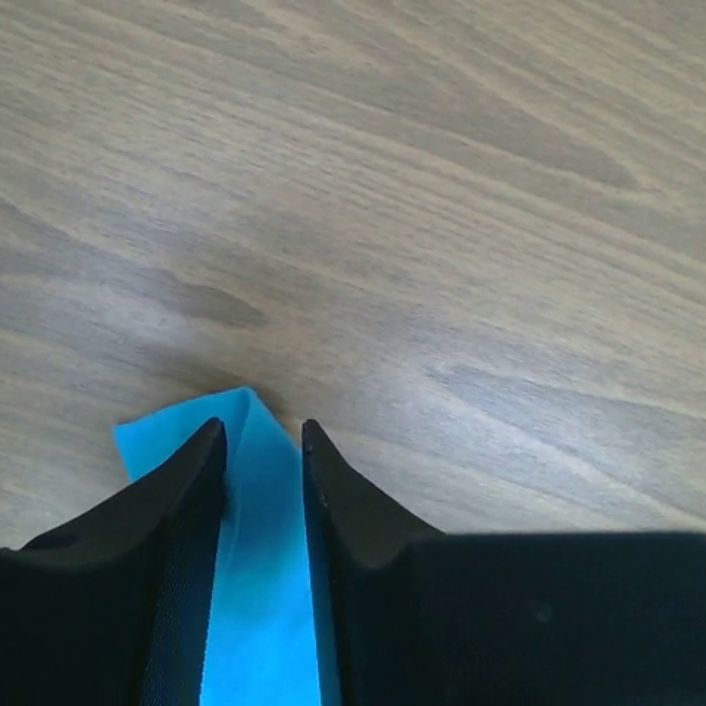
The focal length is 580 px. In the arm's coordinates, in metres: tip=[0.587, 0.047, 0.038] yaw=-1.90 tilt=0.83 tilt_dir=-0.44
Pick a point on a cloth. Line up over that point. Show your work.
Cloth: pixel (259, 643)
Spot straight below the gripper: (258, 429)
Gap right in the image: about 0.000 m
Gap up in the image: about -0.066 m
Image right, in the arm's axes = (cos(yaw), sin(yaw)) = (cos(-1.90), sin(-1.90)) = (-0.323, -0.946)
Image up, in the arm's axes = (-sin(yaw), cos(yaw)) = (0.946, -0.323)
Move = gap right * image right + gap up * image up = 0.000 * (-0.323, -0.946) + (-0.066) * (0.946, -0.323) = (-0.062, 0.021) m
Target = tip + move = (0.587, 0.047) + (-0.062, 0.021) = (0.525, 0.068) m
Distance to move = sqrt((-0.062)^2 + 0.021^2) = 0.065 m
Lined up before moving (within 0.02 m)? 0.065 >= 0.02, so no
